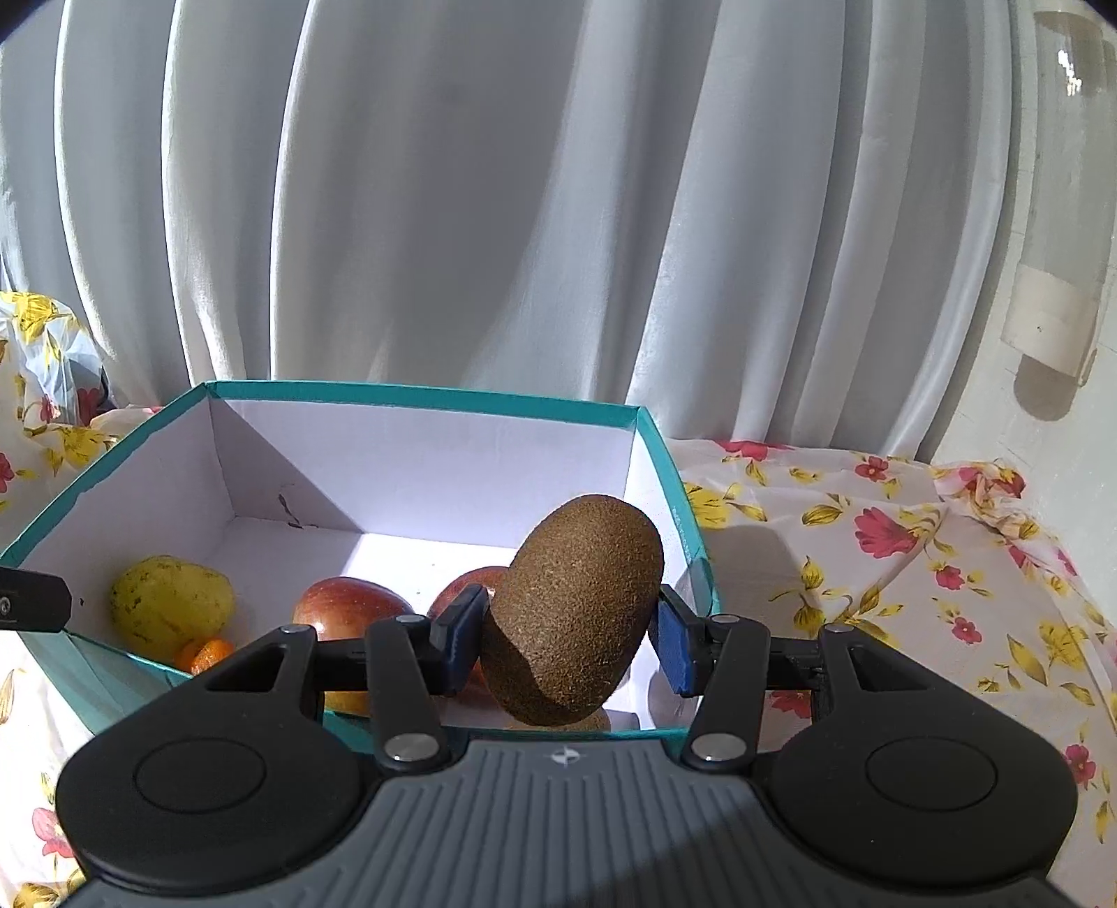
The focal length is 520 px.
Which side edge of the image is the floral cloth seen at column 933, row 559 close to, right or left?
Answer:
right
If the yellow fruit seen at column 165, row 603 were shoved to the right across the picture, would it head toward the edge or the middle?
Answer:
the middle
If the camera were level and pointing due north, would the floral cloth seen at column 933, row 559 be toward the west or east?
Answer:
east
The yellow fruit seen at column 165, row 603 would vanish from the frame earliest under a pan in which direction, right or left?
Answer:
right
